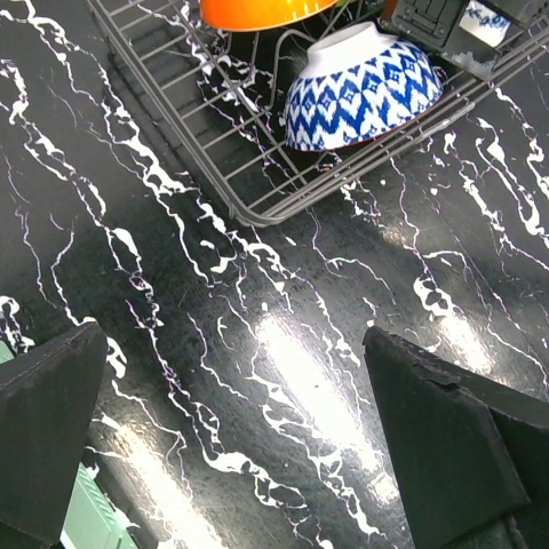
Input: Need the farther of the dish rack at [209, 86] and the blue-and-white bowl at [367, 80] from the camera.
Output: dish rack
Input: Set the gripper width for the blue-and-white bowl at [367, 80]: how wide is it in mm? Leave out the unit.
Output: 103
